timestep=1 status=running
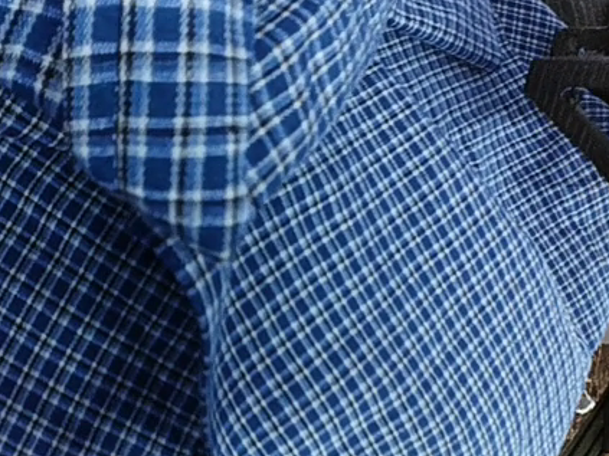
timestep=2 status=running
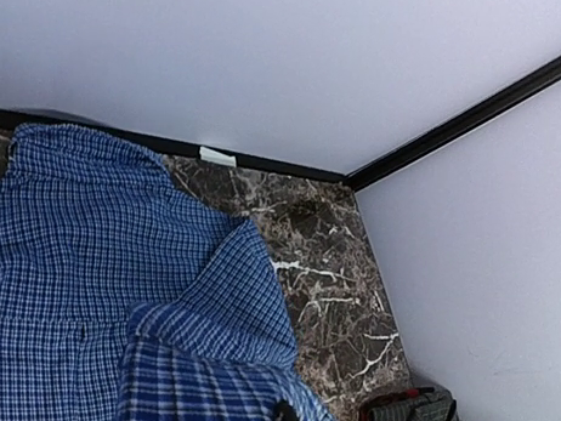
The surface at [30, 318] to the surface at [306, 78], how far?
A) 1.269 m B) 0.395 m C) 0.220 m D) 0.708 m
B
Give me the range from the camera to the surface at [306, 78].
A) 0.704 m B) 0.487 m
B
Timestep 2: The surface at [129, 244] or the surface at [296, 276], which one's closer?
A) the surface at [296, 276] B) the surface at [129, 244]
B
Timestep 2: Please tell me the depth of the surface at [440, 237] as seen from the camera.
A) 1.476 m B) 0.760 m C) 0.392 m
B
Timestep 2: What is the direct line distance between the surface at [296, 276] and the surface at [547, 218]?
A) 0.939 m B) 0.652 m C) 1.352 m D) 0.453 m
D
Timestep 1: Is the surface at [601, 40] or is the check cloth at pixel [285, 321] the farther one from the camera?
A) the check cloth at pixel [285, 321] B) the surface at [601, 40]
B
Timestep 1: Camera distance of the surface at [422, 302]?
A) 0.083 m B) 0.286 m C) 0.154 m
C
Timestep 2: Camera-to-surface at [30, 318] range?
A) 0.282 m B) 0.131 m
A
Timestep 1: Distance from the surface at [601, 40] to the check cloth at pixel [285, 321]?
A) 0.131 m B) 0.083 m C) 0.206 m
C
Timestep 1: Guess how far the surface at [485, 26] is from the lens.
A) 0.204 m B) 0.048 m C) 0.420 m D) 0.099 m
A
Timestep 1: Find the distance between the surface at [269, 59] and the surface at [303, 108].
0.012 m
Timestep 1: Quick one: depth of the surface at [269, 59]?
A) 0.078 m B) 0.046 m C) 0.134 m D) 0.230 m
A
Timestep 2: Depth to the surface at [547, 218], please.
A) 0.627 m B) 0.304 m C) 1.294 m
A
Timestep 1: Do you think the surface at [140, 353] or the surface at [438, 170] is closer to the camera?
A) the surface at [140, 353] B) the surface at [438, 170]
A
